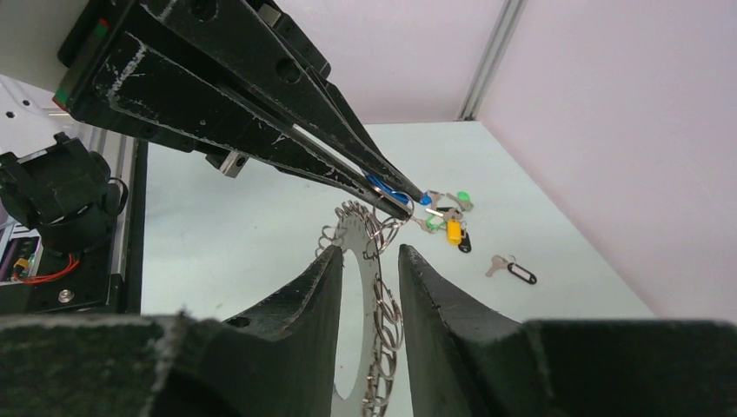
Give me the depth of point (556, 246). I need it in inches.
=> Its depth is about 25.3 inches.
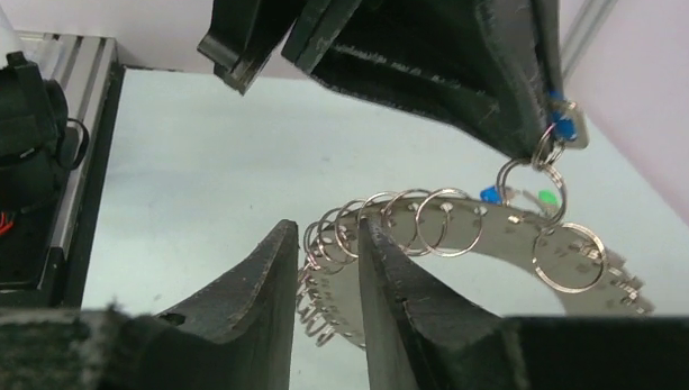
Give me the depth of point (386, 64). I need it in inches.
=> Its depth is about 5.0 inches.
